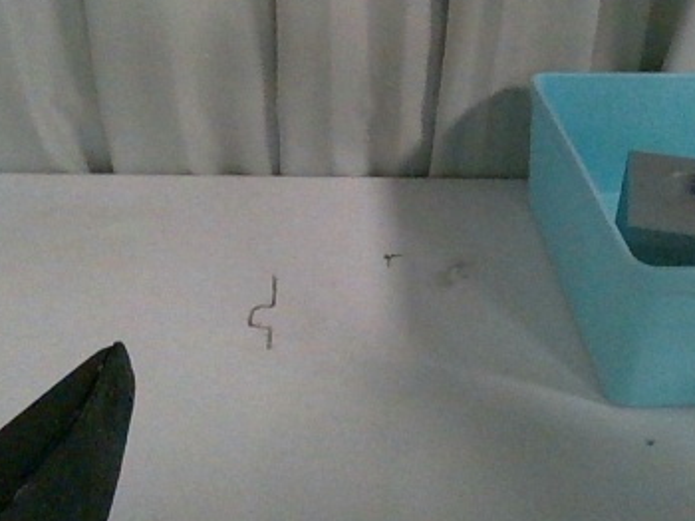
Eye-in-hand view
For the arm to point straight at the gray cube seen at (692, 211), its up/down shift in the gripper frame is 17.0 centimetres down.
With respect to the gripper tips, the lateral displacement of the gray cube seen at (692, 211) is 17.9 centimetres right.
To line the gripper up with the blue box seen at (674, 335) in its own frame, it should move 14.6 centimetres right and 19.3 centimetres down.
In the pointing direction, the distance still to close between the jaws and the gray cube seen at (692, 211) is 31.1 centimetres.
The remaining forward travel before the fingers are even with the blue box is 23.0 centimetres.
